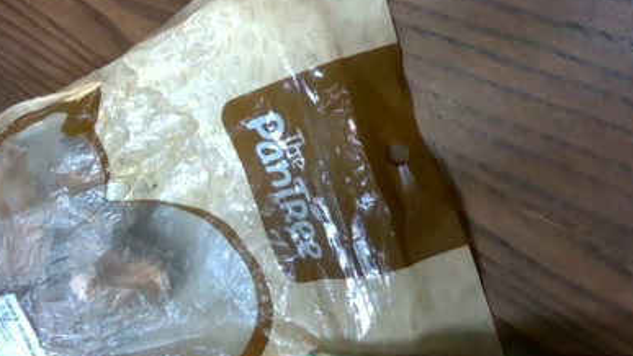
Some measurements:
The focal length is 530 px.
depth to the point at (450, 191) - 17.7 centimeters
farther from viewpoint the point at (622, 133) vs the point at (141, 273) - the point at (141, 273)
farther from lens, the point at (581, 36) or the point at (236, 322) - the point at (236, 322)
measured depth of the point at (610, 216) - 16.3 centimeters
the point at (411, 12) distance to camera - 17.0 centimeters
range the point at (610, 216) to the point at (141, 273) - 15.6 centimeters
